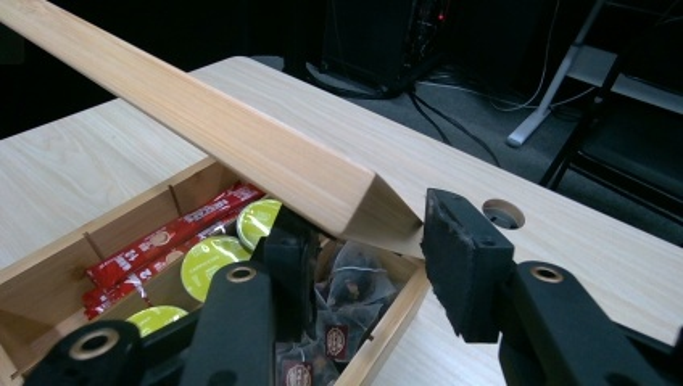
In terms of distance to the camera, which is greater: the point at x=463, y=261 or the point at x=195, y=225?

the point at x=195, y=225

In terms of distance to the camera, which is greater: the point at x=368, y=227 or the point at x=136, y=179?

the point at x=136, y=179

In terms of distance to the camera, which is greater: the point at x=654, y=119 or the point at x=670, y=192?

the point at x=654, y=119

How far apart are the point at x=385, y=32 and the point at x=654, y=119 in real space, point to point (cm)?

108.4 cm

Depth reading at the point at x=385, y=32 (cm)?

164.0 cm

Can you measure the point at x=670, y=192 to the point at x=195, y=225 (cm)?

106.2 cm

